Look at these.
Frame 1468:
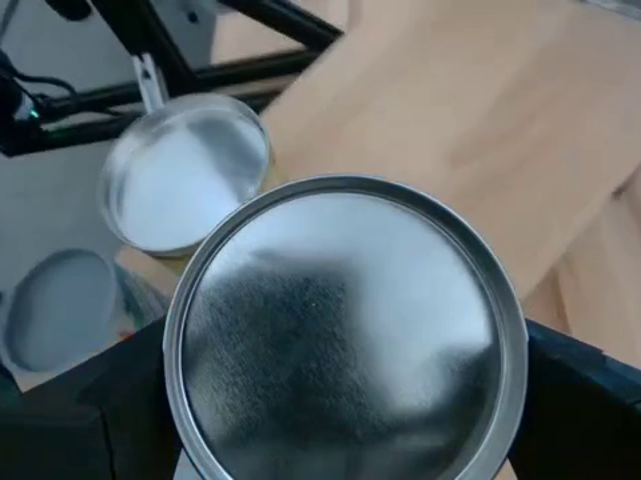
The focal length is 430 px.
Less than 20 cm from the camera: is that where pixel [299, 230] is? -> yes
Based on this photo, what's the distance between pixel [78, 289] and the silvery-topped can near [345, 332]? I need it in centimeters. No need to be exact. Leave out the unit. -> 17
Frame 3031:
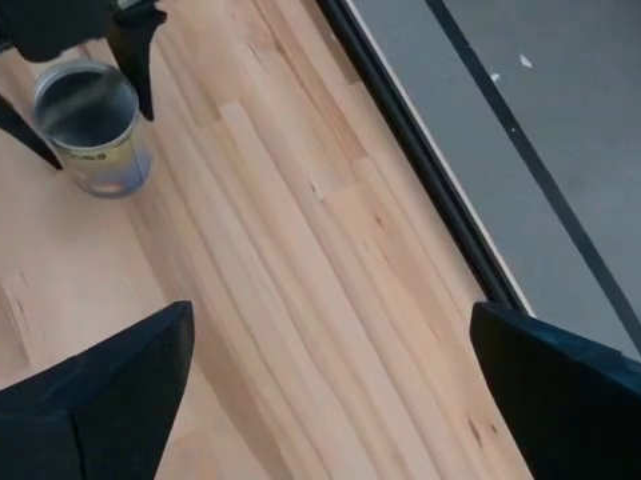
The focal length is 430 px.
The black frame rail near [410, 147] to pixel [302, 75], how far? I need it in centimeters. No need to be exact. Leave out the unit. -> 13
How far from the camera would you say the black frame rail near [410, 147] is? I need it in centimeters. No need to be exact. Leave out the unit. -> 45
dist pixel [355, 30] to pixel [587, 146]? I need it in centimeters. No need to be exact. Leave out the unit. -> 169
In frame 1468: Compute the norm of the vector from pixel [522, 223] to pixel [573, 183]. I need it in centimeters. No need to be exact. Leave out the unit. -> 3
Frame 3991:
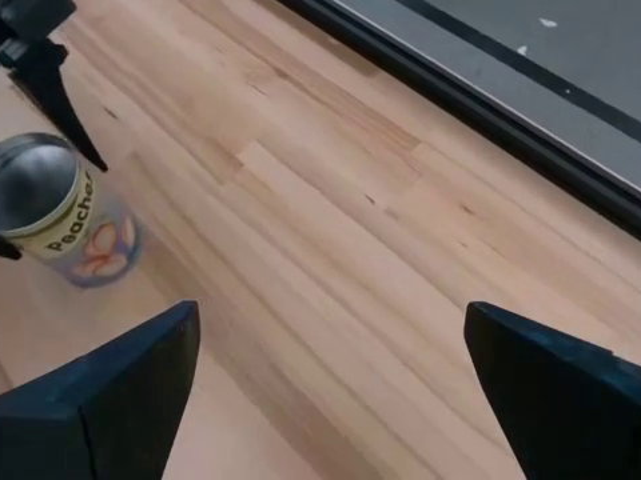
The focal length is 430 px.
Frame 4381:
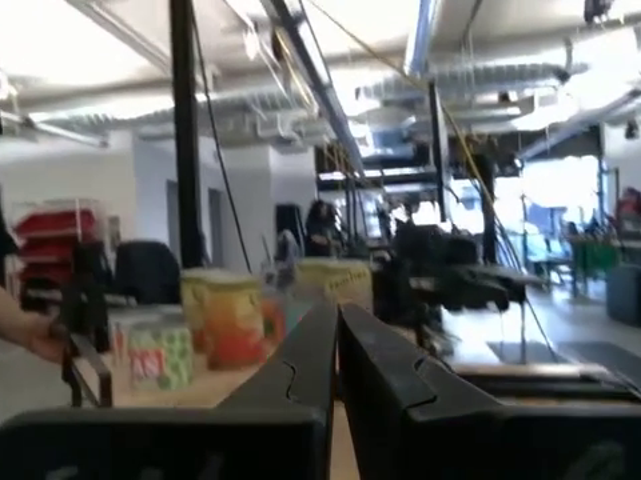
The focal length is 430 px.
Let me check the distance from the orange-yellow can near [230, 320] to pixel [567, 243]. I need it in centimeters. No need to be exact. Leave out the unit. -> 540
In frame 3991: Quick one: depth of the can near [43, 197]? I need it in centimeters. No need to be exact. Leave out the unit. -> 24
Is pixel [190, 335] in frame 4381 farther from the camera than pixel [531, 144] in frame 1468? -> yes
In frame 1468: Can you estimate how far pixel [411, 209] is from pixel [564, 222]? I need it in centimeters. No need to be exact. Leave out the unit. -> 17
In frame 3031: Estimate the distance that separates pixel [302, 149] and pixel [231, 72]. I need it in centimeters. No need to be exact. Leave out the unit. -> 10
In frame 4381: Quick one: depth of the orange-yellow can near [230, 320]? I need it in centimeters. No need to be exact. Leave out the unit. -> 45
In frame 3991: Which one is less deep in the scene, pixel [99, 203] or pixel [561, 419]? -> pixel [561, 419]
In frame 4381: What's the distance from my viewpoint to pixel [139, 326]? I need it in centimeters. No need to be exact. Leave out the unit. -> 42
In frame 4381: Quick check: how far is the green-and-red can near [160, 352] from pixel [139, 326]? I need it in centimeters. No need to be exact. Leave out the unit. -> 4
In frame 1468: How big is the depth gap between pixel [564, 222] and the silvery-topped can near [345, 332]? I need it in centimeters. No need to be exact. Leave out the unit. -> 14
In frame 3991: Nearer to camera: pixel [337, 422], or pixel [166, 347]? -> pixel [166, 347]
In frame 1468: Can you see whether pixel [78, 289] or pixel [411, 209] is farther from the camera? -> pixel [78, 289]
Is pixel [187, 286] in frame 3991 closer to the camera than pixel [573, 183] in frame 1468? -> no
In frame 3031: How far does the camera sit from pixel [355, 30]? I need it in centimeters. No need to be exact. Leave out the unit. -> 46
